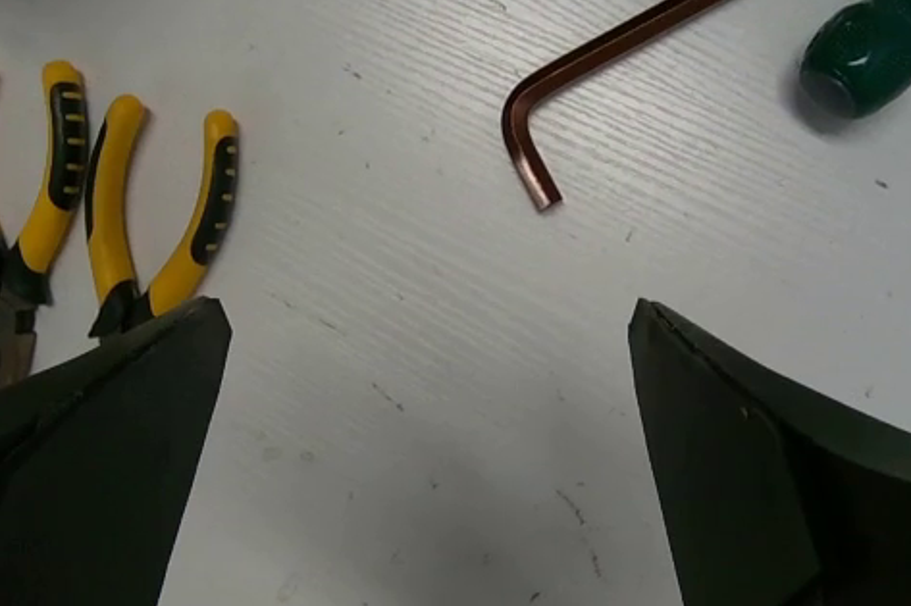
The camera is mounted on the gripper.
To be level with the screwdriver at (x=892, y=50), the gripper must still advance 11.6 centimetres.
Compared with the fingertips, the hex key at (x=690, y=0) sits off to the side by 8.9 centimetres right.
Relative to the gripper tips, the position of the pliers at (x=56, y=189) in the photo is higher.
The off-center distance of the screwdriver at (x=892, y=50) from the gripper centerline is 14.4 centimetres right.
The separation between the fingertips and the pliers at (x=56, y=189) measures 21.4 centimetres.
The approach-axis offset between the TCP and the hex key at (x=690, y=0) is 15.6 centimetres.
